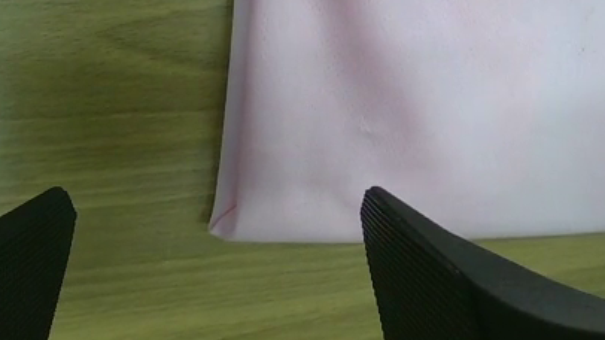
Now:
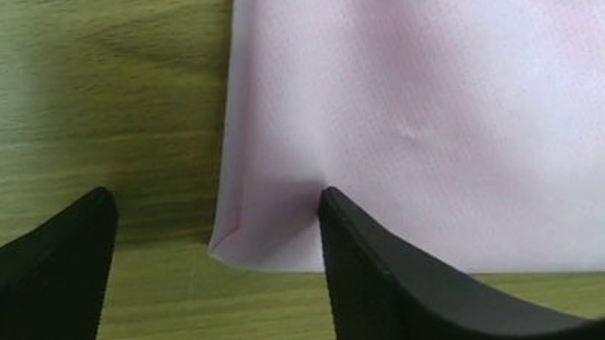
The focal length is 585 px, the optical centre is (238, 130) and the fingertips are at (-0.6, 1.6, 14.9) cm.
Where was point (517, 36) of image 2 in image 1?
[439, 54]
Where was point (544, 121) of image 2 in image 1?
[461, 117]
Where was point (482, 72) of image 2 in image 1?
[416, 80]
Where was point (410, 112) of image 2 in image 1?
[367, 113]
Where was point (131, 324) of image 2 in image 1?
[116, 282]
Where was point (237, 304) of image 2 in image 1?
[208, 265]
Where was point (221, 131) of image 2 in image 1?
[214, 123]
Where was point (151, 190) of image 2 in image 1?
[139, 161]
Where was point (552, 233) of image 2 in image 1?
[471, 205]
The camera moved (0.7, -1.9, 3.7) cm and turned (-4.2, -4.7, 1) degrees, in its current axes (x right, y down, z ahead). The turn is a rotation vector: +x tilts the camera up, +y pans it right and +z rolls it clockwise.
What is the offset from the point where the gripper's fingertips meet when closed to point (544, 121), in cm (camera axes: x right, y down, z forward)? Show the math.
Match in image 1: (461, 117)
Lens distortion: small
Without the rotation = (461, 117) rotated by (4.2, 4.7, -1) degrees = (518, 68)
Shift in y = 68 - 121 = -53 px
Pixels from centre = 68 - 130 = -62 px
Depth = (focal length × move down - pixels from centre × move ahead) / shift = (585 × (-1.9) - (-62) × 3.7) / (-53) = (-1111.5 - (-229.4)) / (-53) = -882.1 / (-53) = 16.6 cm
Right of the camera = (x - centre x) × depth / focal length = (544 - 238) × 16.6 / 585 = 8.7 cm
Down from the camera = (y - centre y) × depth / focal length = (121 - 130) × 16.6 / 585 = -0.3 cm
Offset = (right, down, depth) - fingertips = (8.7, -0.3, 16.6) - (-0.6, 1.6, 14.9) = (9.3, -1.9, 1.7) cm
Would the fingertips close on that exact spot? no
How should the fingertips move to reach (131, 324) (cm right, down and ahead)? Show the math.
Match in image 1: (116, 282)
Lens distortion: small
Without the rotation = (116, 282) rotated by (4.2, 4.7, -1) degrees = (169, 237)
Shift in y = 237 - 324 = -87 px
Pixels from centre = 237 - 130 = 107 px
Depth = (focal length × move down - pixels from centre × move ahead) / shift = (585 × (-1.9) - 107 × 3.7) / (-87) = (-1111.5 - 395.9) / (-87) = -1507.4 / (-87) = 17.3 cm
Right of the camera = (x - centre x) × depth / focal length = (131 - 238) × 17.3 / 585 = -3.2 cm
Down from the camera = (y - centre y) × depth / focal length = (324 - 130) × 17.3 / 585 = 5.7 cm
Offset = (right, down, depth) - fingertips = (-3.2, 5.7, 17.3) - (-0.6, 1.6, 14.9) = (-2.6, 4.1, 2.4) cm
Would the fingertips close on that exact spot? no
